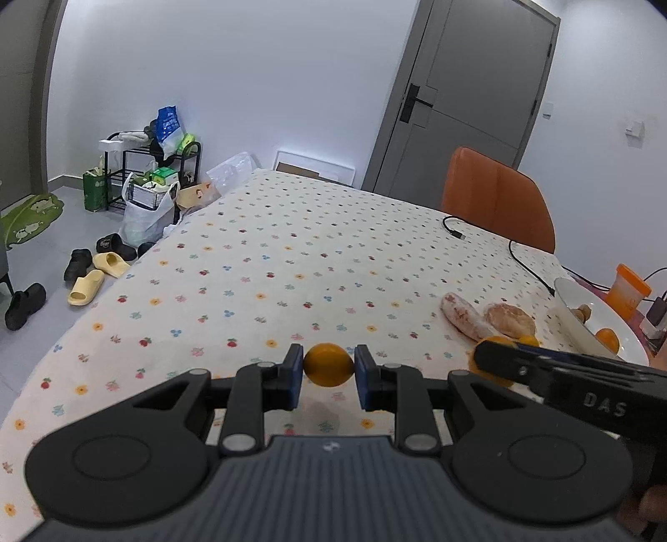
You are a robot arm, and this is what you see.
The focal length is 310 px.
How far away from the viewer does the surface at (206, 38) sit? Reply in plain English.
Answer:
Its depth is about 1.29 meters.
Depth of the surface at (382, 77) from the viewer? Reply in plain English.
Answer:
The surface at (382, 77) sits about 1.42 meters away.
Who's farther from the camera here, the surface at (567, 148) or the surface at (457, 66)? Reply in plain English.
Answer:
The more distant is the surface at (457, 66).
